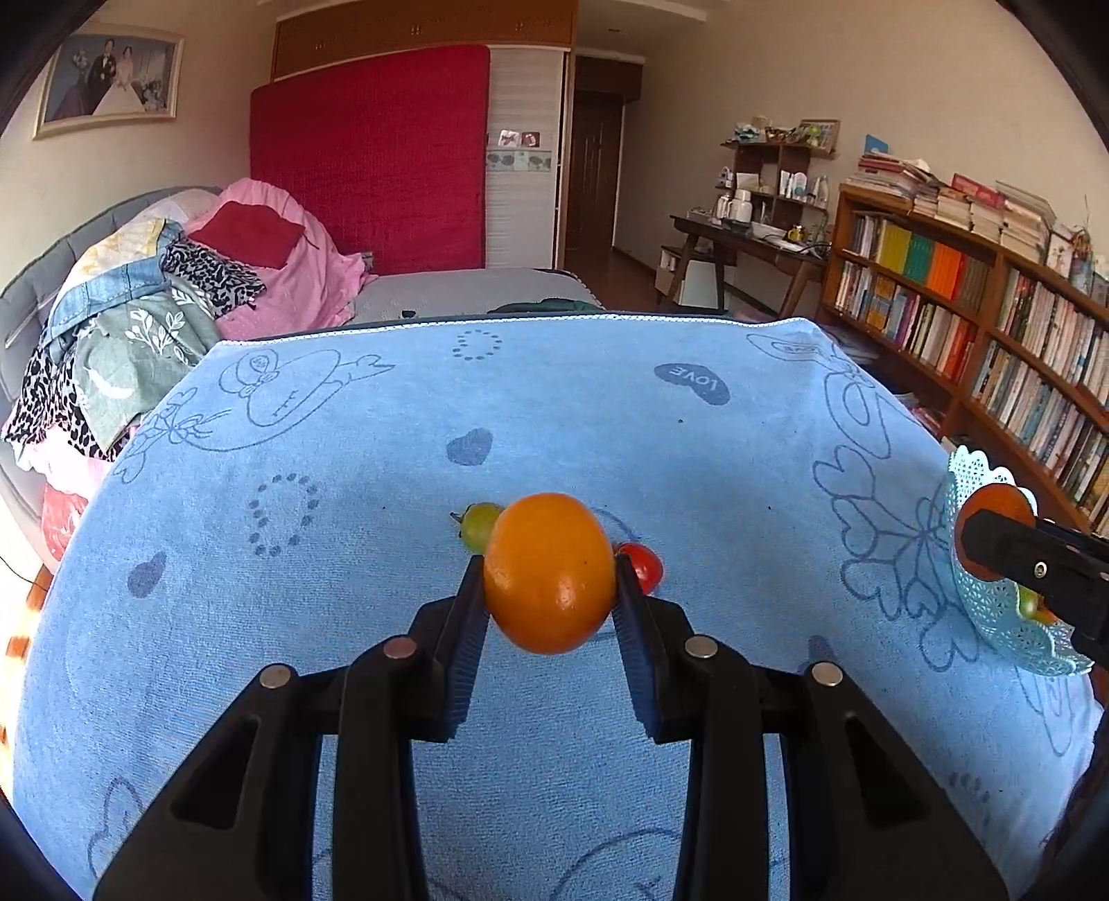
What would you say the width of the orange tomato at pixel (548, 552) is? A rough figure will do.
Best guess: 33 mm.
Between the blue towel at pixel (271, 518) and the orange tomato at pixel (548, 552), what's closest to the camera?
The orange tomato, I think.
